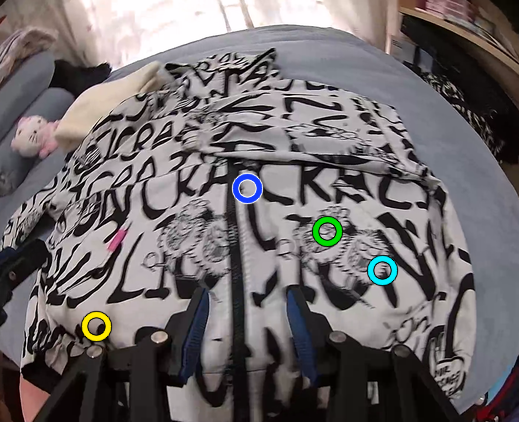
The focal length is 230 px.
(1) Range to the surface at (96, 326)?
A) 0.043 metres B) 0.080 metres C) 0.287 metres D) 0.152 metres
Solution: D
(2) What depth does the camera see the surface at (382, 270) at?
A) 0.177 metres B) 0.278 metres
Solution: A
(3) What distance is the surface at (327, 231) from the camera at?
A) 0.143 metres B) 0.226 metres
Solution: B
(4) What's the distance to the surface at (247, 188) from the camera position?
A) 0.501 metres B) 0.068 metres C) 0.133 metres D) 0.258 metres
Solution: D
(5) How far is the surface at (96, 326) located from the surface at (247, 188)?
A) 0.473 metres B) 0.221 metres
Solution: B
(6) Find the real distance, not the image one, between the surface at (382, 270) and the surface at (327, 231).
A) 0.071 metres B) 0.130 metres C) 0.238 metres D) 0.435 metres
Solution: A
